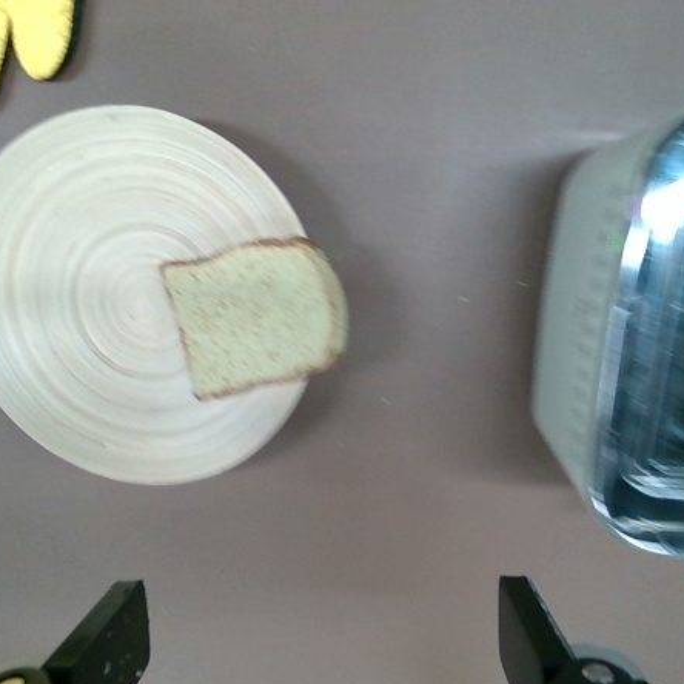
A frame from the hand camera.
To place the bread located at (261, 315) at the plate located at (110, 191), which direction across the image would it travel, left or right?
left

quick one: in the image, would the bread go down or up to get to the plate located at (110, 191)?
up

